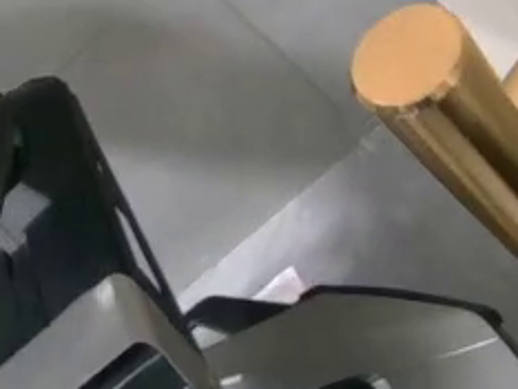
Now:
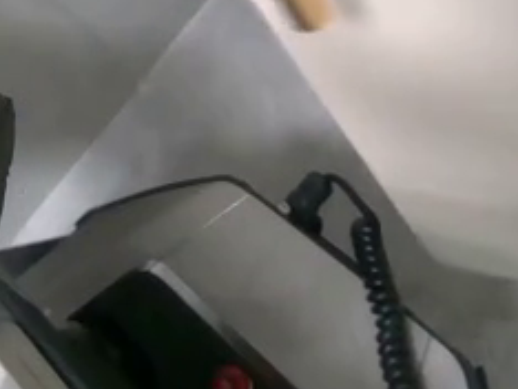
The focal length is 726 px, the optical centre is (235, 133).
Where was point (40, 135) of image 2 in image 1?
[286, 160]
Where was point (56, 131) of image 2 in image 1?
[303, 158]
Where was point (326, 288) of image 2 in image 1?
out of view
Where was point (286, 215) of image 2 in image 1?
out of view
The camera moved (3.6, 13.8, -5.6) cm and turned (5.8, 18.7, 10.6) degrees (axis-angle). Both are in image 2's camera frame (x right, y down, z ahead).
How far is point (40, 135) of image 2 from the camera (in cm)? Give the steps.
Same point in image 1: (286, 160)
Lens distortion: small
Corrected for the turn = (286, 160) rotated by (-5.8, -18.7, -10.6) degrees = (57, 249)
Disparity in y = 249 - 135 = 114 px
Pixels from centre = 249 - 133 = 116 px
Depth = (focal length * move down - pixels from centre * move ahead) / disparity = (726 * 13.8 - 116 * (-5.6)) / 114 = (10018.8 - (-649.6)) / 114 = 10668.4 / 114 = 93.6 cm
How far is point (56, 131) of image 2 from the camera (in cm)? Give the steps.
Same point in image 1: (303, 158)
Lens distortion: small
Corrected for the turn = (303, 158) rotated by (-5.8, -18.7, -10.6) degrees = (74, 243)
Disparity in y = 243 - 131 = 112 px
Pixels from centre = 243 - 133 = 110 px
Depth = (focal length * move down - pixels from centre * move ahead) / disparity = (726 * 13.8 - 110 * (-5.6)) / 112 = (10018.8 - (-616)) / 112 = 10634.8 / 112 = 95.0 cm
